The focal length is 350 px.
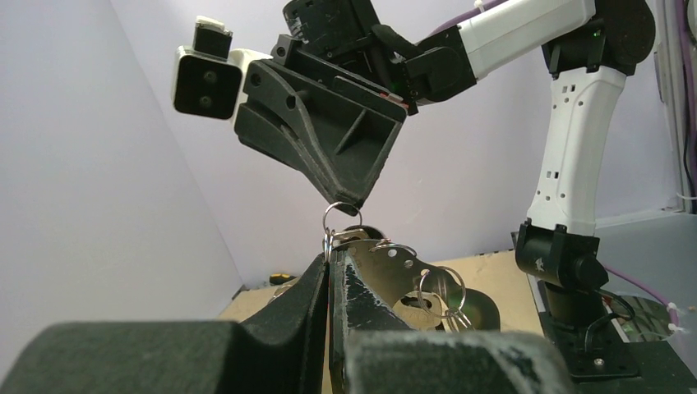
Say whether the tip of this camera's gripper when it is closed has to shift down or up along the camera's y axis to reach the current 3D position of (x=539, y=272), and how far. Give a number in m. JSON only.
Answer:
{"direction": "down", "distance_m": 0.066}

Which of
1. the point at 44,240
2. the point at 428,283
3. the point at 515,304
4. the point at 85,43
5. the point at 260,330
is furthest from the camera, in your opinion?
the point at 85,43

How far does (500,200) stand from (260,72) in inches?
25.30

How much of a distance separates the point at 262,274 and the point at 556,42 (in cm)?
87.2

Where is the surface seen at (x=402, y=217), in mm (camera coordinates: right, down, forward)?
(111, 41, 815)

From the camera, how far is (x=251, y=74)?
8.48 inches

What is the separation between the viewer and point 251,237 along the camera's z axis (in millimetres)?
964

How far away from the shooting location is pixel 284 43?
222mm

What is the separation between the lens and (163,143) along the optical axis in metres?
0.876

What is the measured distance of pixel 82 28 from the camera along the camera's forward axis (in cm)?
74.1

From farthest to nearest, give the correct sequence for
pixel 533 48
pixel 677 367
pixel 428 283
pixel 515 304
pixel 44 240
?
1. pixel 44 240
2. pixel 515 304
3. pixel 677 367
4. pixel 533 48
5. pixel 428 283

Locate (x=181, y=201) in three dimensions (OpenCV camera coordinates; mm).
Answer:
(-437, 4, 888)

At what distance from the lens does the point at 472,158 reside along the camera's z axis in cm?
72.2

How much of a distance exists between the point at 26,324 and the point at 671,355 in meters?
0.894

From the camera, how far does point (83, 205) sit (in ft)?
2.204

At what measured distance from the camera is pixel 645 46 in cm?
37.7

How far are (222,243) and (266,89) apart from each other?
0.856 metres

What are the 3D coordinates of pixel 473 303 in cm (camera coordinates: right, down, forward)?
(5.3, 4.5, 15.4)

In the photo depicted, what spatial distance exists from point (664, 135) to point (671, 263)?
0.243m

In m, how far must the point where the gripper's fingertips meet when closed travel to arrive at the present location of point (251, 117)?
0.121

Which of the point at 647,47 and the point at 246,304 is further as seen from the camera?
the point at 246,304

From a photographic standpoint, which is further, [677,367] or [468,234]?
[468,234]

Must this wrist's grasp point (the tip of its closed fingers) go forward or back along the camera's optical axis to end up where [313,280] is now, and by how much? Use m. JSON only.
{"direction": "back", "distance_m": 0.033}

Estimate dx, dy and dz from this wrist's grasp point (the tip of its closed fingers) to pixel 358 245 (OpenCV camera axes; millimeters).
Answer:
(10, -5, 2)

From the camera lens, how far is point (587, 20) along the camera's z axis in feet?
1.180

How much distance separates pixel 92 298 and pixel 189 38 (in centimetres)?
57.7
